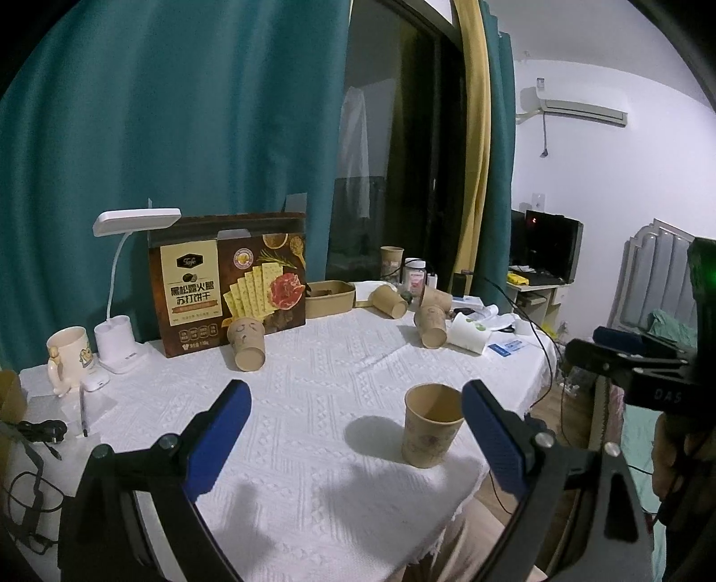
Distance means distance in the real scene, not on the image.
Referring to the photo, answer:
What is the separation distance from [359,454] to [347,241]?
1.38 m

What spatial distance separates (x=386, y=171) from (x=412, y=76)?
618 mm

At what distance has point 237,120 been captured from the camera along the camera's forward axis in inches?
18.93

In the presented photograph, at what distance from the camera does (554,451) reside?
0.06 metres

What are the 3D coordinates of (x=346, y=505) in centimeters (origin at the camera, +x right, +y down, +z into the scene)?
(-0.8, 20.4, 22.6)

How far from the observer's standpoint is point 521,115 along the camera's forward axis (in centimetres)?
159.4

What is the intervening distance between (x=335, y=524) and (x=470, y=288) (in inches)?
48.98

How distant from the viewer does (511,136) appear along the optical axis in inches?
46.45

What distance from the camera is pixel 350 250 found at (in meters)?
1.56

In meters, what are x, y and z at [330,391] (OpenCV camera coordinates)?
(-0.037, 0.135, 0.412)

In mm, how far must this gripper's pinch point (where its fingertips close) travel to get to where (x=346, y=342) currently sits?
438

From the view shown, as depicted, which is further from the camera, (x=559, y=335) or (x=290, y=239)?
(x=559, y=335)

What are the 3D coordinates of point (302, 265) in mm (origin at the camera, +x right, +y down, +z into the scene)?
(-113, -86, 587)

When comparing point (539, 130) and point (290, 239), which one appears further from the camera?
point (539, 130)

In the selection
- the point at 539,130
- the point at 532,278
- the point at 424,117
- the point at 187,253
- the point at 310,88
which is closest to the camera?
the point at 187,253

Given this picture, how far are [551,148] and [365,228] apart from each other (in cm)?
173.5

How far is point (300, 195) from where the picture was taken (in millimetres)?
573

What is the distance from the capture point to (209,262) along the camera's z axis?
0.45m

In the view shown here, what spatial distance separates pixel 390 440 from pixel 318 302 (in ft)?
1.35

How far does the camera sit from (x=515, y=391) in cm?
41.5

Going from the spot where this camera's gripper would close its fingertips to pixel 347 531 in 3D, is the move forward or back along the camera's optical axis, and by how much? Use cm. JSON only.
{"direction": "forward", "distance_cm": 6.5}

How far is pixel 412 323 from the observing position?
0.68m

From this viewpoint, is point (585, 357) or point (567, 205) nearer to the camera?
point (585, 357)

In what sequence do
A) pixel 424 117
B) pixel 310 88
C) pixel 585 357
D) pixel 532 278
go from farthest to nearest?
pixel 532 278
pixel 424 117
pixel 310 88
pixel 585 357

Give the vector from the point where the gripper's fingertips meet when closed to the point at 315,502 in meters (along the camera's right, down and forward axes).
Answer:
(-0.040, 0.166, 0.096)

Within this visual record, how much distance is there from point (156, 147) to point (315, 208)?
1.359 ft

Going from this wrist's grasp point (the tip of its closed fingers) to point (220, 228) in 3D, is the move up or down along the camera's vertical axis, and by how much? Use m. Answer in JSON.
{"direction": "up", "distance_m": 0.174}
